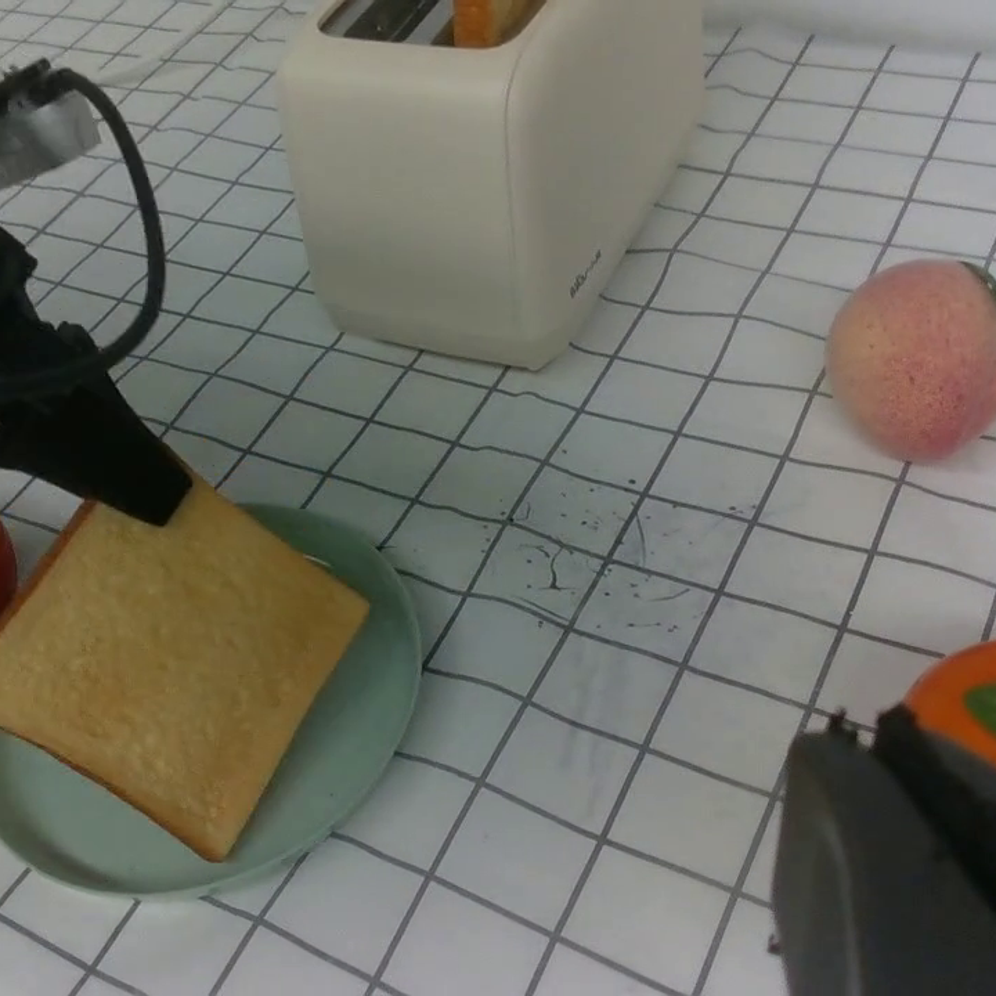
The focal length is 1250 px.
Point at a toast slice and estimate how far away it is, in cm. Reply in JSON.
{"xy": [154, 661], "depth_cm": 46.2}
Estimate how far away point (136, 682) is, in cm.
45.9
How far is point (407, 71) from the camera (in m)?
0.507
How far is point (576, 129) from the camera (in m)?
0.536
